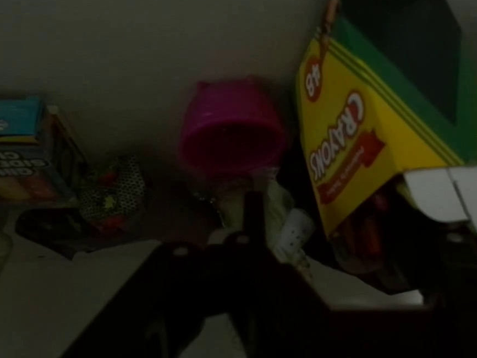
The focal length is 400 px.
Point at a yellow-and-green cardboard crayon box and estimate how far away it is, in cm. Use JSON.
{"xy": [402, 112], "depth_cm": 14.5}
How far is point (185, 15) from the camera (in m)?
0.175
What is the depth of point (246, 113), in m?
0.196
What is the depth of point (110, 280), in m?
0.469
